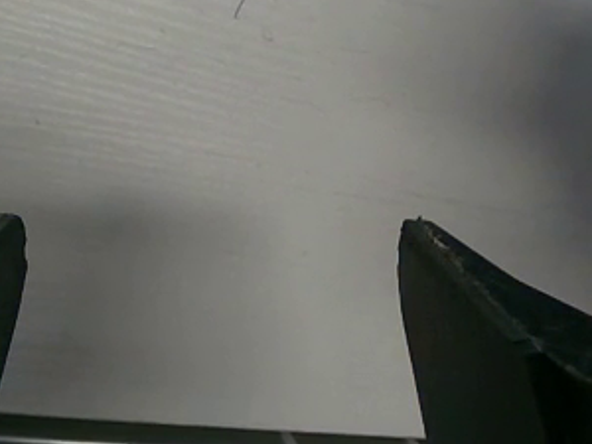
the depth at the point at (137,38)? 0.215 m or so.
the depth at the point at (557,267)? 0.302 m or so.
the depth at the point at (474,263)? 0.120 m or so.
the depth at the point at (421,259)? 0.134 m or so.
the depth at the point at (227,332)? 0.261 m or so.
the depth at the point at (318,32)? 0.234 m or so.
